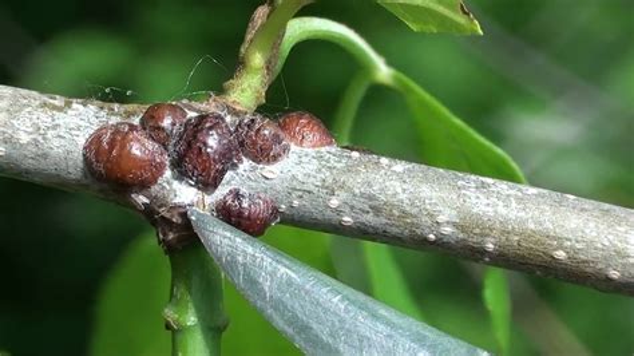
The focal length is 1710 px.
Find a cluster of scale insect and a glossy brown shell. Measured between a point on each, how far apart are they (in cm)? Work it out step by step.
Cluster of scale insect: at (201, 154), depth ≈ 8.2 cm
Glossy brown shell: at (125, 155), depth ≈ 8.1 cm
Difference in the image plane ≈ 0.4 cm
Depth difference = 8.2 - 8.1 = 0.1 cm
Total distance = √(difference in the image plane² + depth difference²) = √(0.4² + 0.1²) = 0.4 cm
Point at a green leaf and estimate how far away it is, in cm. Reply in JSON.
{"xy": [452, 138], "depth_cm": 10.2}
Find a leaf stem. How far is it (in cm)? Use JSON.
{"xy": [337, 38], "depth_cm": 9.4}
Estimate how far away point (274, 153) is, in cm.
8.3
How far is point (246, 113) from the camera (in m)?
0.084
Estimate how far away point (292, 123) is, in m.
0.084
